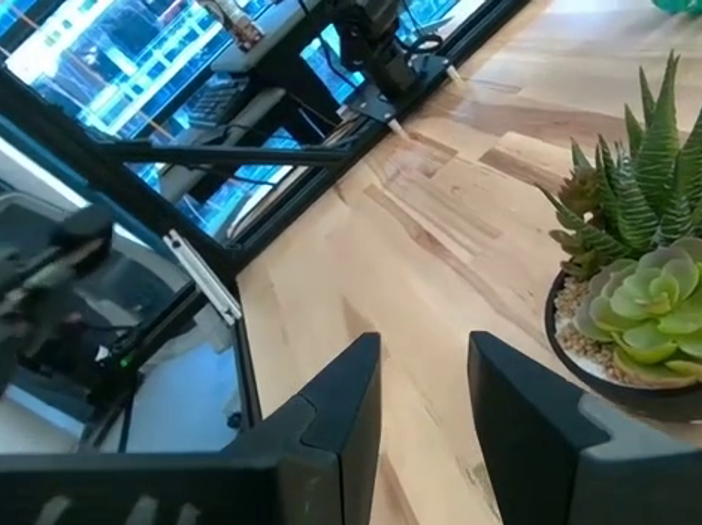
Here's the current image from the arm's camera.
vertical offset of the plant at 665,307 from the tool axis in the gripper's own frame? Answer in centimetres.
down 2.4
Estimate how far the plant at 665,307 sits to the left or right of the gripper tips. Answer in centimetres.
right 9.9
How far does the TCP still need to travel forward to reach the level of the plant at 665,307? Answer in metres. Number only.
0.075
